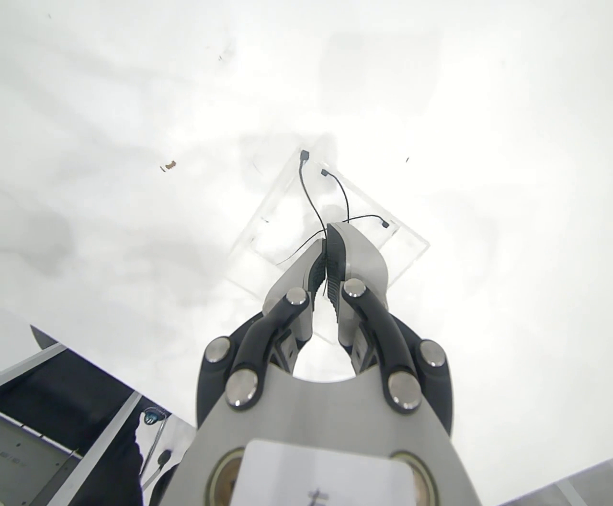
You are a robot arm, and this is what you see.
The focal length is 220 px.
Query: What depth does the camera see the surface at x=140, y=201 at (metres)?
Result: approx. 0.161 metres
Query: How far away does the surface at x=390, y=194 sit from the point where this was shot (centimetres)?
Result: approx. 15.5 centimetres
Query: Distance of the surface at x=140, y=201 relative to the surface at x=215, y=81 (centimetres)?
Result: approx. 10.4 centimetres
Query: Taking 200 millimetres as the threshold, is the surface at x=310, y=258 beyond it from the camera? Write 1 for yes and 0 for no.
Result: 0
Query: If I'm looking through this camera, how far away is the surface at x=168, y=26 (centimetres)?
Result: approx. 12.7 centimetres
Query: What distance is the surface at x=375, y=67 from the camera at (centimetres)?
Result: approx. 13.1 centimetres
